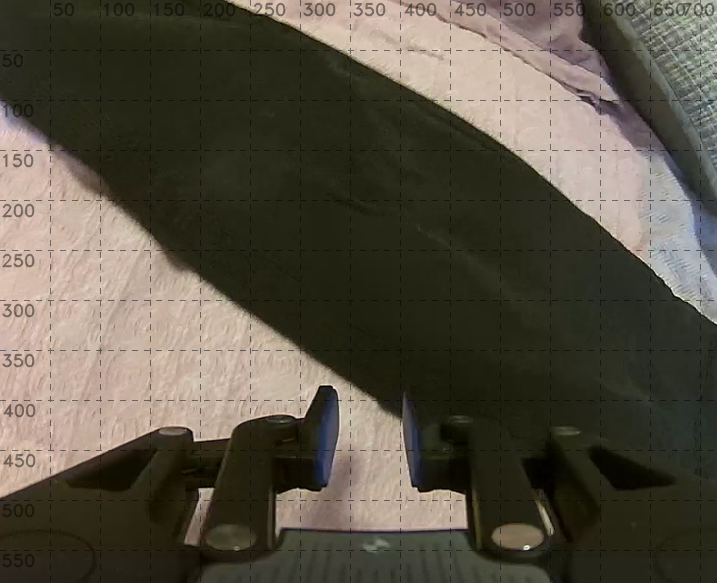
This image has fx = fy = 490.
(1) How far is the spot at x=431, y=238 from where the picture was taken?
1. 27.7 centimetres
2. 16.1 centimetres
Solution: 1.
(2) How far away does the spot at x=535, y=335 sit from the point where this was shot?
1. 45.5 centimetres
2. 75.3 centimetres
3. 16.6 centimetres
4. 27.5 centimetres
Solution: 4.
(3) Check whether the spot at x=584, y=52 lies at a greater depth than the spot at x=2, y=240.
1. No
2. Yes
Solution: 2.
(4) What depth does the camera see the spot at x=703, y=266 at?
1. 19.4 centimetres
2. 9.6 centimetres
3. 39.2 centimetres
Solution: 3.
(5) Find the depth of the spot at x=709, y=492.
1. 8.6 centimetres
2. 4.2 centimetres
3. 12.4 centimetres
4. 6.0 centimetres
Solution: 4.
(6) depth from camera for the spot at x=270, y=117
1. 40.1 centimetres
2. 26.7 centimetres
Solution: 2.
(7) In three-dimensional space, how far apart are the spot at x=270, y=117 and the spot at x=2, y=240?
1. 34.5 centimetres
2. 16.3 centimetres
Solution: 2.
